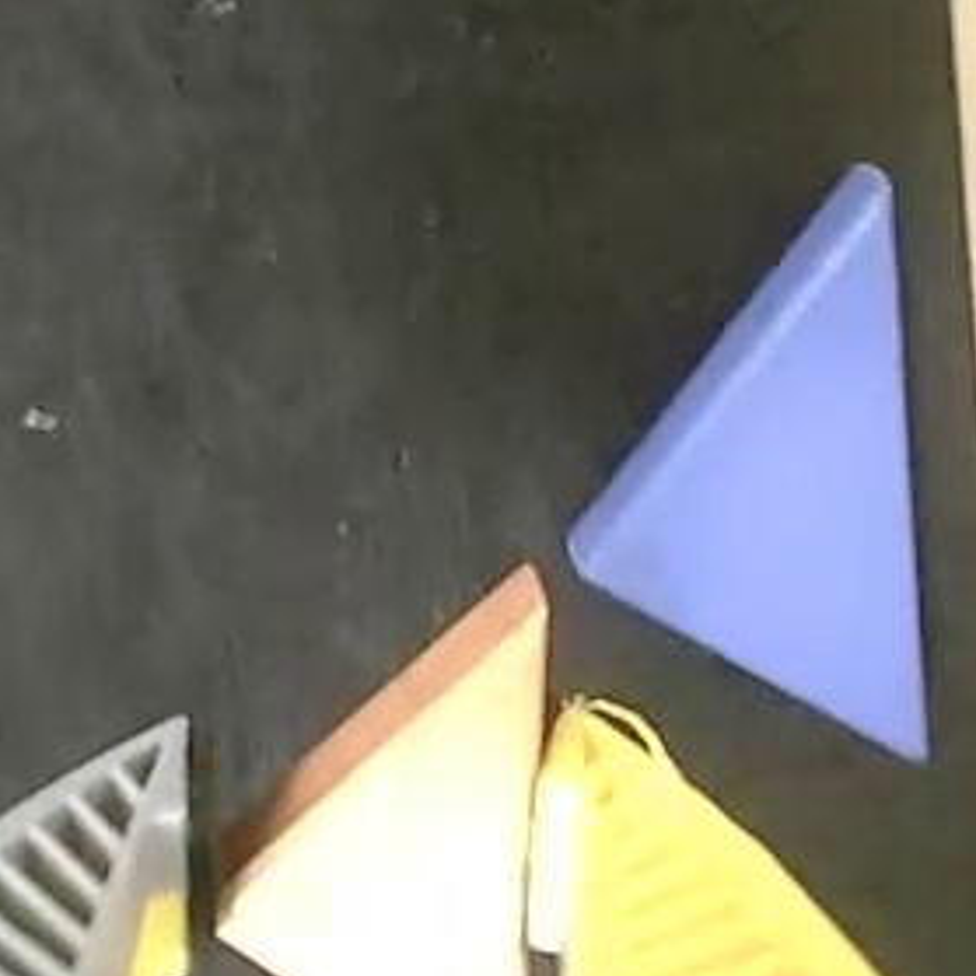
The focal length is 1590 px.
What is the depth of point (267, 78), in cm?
14.5
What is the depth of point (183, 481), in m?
0.16
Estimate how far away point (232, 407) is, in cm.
15.9
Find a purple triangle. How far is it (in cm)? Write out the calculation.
Location: (785, 508)
Opposite edges: (610, 480), (910, 462)
Apparent size = √((910 - 610)² + (480 - 462)²) = 301 px
Physical size ≈ 2.9 cm
Distance from the camera = focal length · physical size / apparent size = 1590 · 2.9 / 301 = 15.3 cm
